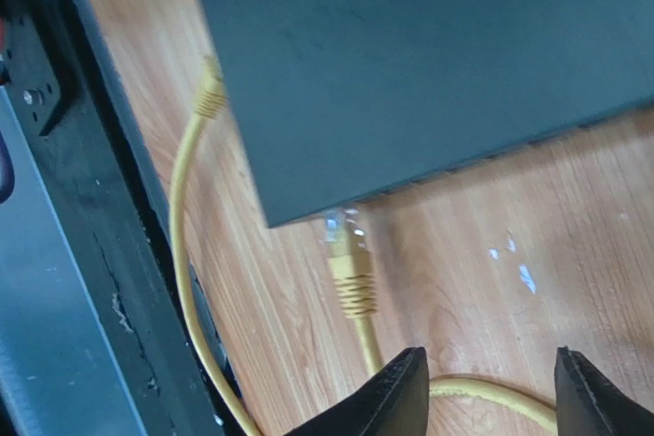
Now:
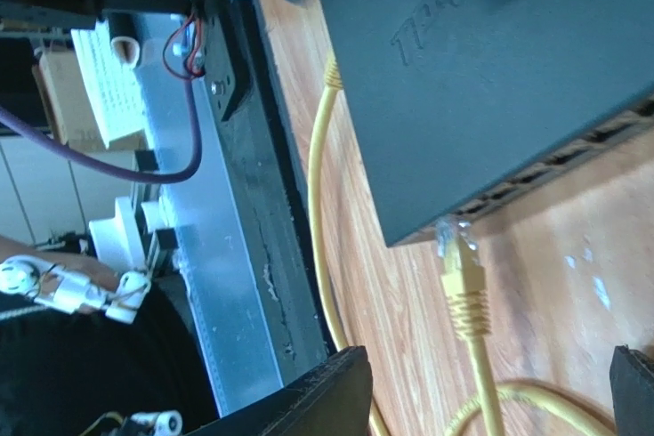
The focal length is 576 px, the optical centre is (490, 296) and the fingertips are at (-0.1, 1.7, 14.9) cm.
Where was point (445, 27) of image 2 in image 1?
[352, 31]
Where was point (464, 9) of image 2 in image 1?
[368, 23]
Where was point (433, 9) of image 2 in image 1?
[333, 13]
